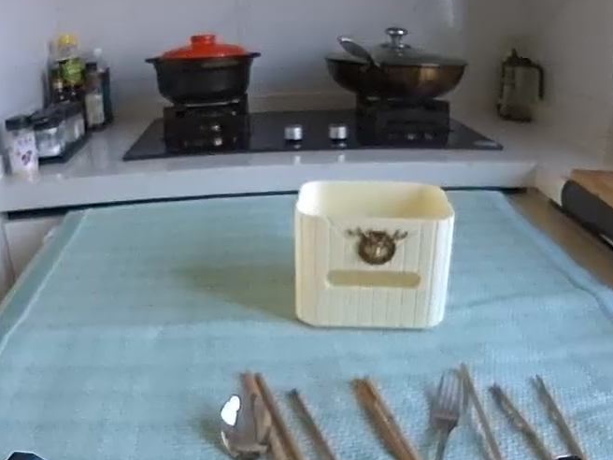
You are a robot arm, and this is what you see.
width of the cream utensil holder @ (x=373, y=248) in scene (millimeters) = 155
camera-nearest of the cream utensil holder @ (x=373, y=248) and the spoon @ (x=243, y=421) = spoon
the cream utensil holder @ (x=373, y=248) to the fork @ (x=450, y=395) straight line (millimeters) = 162
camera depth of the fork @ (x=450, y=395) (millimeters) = 488
